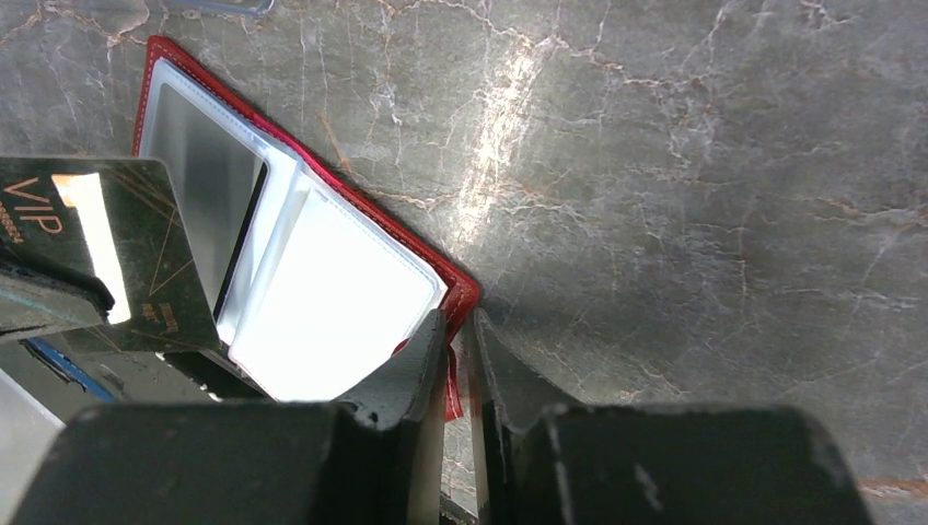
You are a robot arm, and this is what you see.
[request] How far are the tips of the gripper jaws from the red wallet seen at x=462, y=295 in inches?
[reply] 0.3 in.
